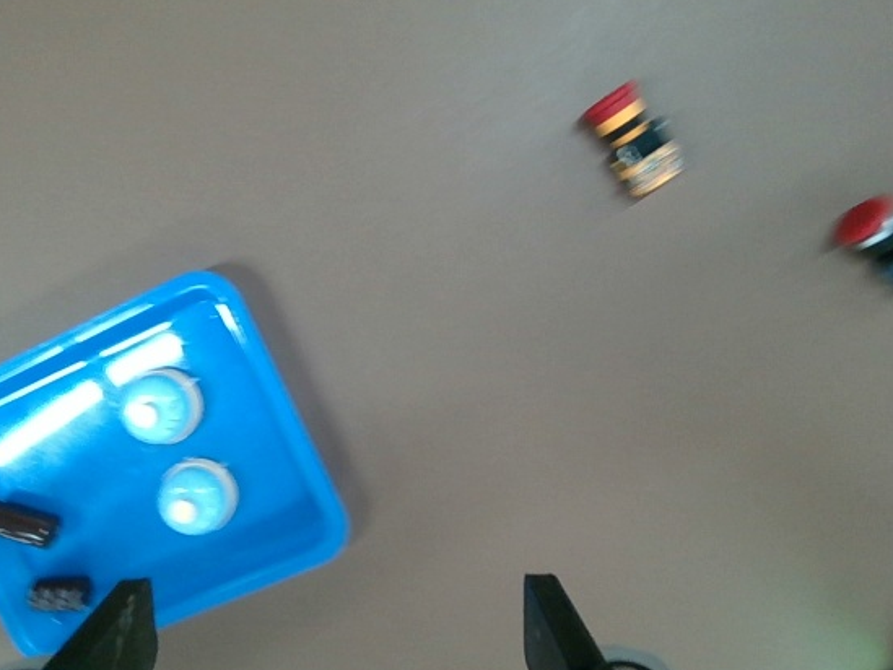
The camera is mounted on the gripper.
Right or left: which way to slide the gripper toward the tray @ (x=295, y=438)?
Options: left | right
left
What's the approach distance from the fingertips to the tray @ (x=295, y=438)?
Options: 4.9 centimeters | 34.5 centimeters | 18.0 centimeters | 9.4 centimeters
34.5 centimeters
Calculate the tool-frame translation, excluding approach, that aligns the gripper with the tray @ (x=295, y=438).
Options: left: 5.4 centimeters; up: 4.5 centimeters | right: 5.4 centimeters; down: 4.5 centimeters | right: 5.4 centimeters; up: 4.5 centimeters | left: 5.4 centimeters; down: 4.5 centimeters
left: 5.4 centimeters; down: 4.5 centimeters
